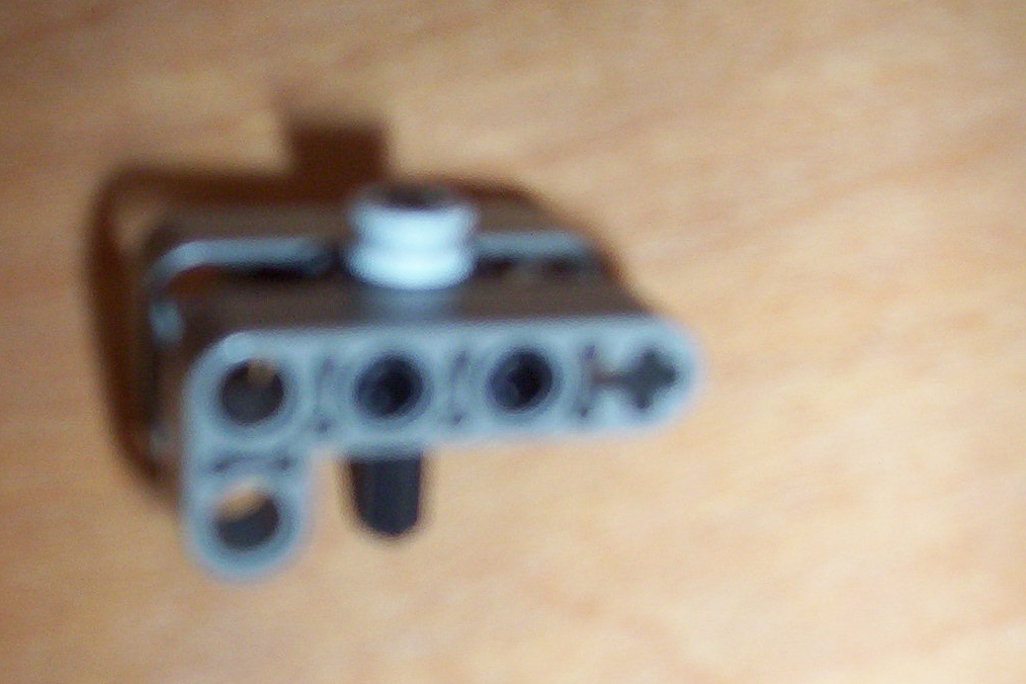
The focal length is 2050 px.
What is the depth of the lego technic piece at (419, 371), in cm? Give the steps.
Edges: (157, 463), (667, 318)
Physical size ≈ 3.4 cm
Size in pixels = √((667 − 157)² + (463 − 318)²) = 530 px
Distance = focal length × physical size / size in pixels = 2050 × 3.4 / 530 = 13.2 cm
